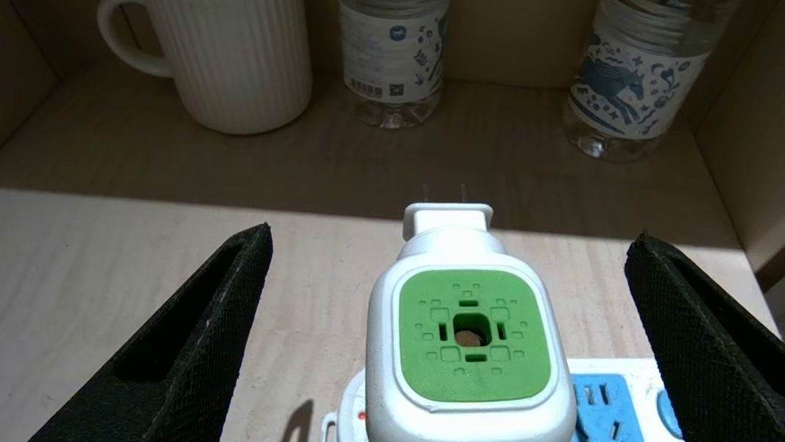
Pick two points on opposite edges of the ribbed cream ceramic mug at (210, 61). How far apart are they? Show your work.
True size ≈ 12.3 cm
Opposite edges: (124, 61), (309, 61)
Apparent size = 309 - 124 = 185 px
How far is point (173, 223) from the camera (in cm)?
28.2
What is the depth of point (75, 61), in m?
0.38
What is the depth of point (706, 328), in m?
0.09
